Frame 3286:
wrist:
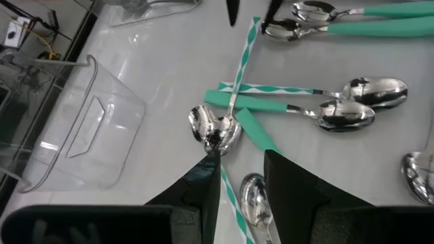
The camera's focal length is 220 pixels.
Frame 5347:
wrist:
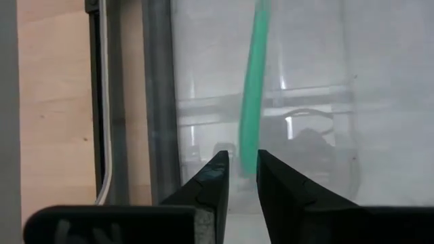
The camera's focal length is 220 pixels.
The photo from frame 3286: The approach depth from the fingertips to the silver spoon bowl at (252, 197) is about 9.6 cm.
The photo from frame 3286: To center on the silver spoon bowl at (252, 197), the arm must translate right.
